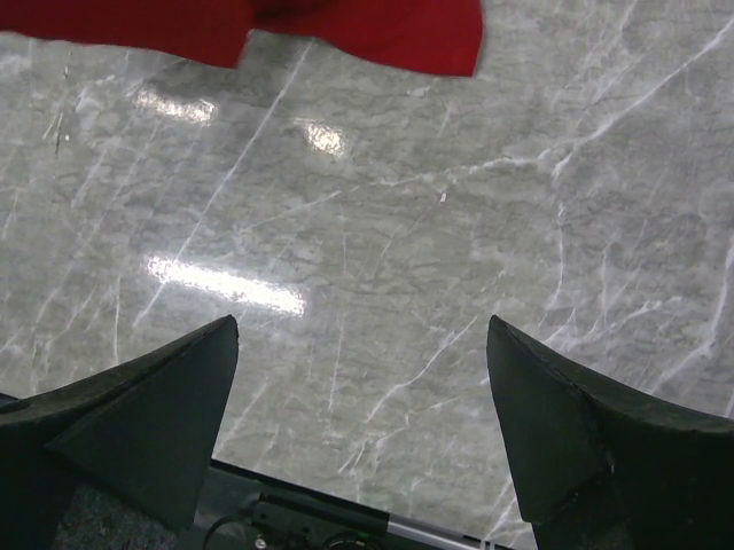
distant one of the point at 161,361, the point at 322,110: The point at 322,110.
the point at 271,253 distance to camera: 38.2 cm.
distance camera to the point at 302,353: 39.1 cm.
